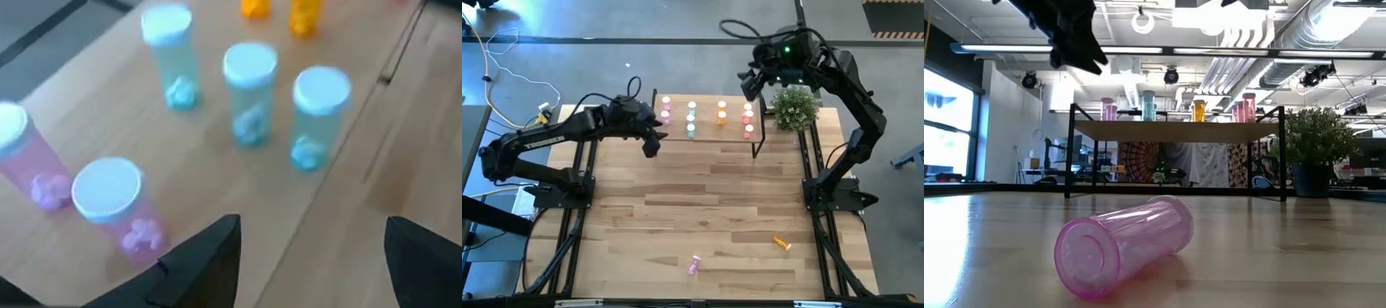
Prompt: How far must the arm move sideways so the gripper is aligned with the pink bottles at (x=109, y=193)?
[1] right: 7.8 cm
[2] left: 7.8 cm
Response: 2

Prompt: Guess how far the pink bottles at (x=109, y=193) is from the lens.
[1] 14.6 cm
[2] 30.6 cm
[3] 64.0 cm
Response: 1

